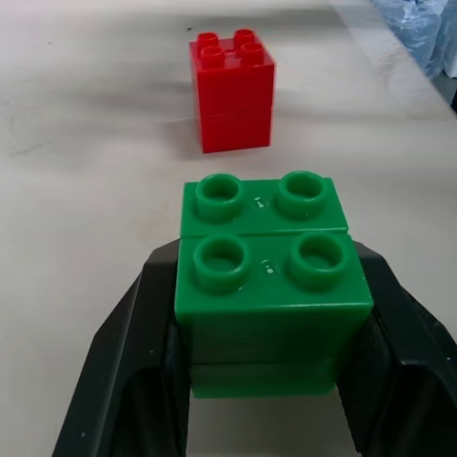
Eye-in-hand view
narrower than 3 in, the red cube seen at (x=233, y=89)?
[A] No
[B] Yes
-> B
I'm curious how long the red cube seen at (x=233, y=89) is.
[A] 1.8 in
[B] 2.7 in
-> A
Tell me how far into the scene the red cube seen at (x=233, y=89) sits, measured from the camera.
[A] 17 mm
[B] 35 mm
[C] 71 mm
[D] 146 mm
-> D
